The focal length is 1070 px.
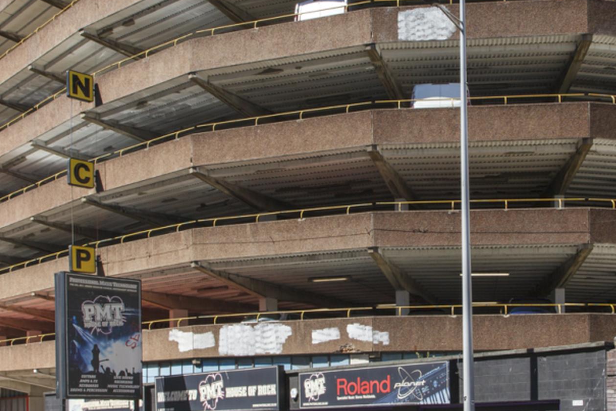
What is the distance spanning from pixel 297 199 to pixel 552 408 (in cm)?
1714

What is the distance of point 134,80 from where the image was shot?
3909 centimetres

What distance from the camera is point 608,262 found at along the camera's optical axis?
33789 millimetres

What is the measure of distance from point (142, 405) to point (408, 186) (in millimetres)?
11581

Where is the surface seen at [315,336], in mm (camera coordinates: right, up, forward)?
(258, -4074, 33764)

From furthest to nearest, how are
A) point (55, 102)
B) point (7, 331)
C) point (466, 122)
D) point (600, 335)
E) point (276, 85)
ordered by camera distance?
point (7, 331)
point (55, 102)
point (276, 85)
point (600, 335)
point (466, 122)

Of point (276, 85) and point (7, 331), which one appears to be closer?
point (276, 85)

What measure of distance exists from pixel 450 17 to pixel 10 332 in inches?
1690

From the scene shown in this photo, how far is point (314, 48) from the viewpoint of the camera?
1328 inches

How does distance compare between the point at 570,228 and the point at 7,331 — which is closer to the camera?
the point at 570,228

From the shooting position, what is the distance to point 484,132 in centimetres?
3205

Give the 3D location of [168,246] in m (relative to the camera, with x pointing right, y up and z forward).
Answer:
(-4.76, -1.37, 37.30)

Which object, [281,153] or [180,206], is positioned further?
[180,206]

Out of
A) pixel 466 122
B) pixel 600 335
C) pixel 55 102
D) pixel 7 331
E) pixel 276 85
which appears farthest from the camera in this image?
pixel 7 331

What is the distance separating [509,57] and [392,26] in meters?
4.05

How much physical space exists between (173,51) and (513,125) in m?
12.4

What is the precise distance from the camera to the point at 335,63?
1367 inches

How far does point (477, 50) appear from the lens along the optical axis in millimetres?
33240

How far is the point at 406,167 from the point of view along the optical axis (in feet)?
115

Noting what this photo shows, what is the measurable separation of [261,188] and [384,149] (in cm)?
691

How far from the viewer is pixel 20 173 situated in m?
53.2

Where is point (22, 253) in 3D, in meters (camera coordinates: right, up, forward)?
(-14.51, -2.38, 55.96)

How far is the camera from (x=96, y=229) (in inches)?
1903
